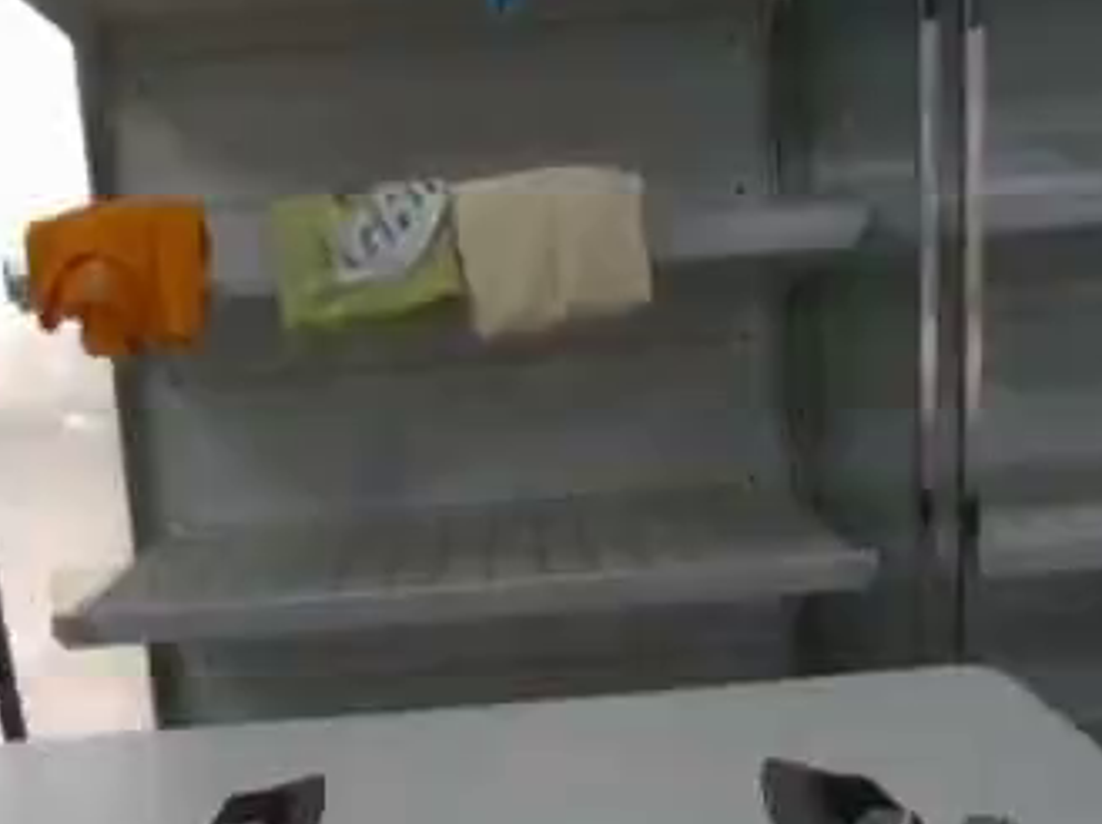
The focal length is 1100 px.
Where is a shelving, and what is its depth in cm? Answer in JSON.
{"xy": [447, 527], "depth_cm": 142.9}
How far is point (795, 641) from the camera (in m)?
1.558
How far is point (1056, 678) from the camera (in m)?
1.592
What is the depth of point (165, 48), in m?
1.445
